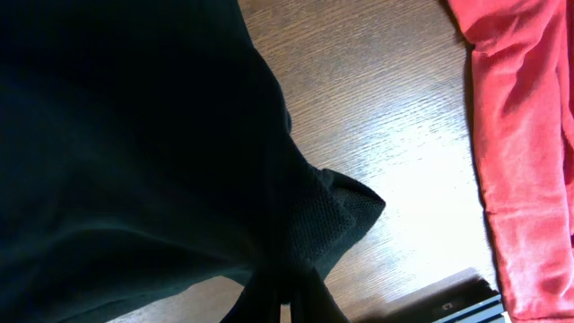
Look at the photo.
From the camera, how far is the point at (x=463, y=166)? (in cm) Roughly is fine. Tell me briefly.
Around 25 cm.
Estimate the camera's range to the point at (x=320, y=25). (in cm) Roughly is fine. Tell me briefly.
Estimated at 20 cm.
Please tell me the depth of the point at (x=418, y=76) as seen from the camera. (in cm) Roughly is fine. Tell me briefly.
22 cm or so.
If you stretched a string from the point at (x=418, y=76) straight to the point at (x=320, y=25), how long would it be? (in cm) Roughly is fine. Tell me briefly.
Close to 8 cm.
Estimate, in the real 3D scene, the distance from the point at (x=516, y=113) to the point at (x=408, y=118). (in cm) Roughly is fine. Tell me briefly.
Around 8 cm, point to point.
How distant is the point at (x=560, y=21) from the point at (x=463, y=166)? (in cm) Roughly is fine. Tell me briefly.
12 cm
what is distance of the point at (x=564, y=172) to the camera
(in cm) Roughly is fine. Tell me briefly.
That's 25 cm.
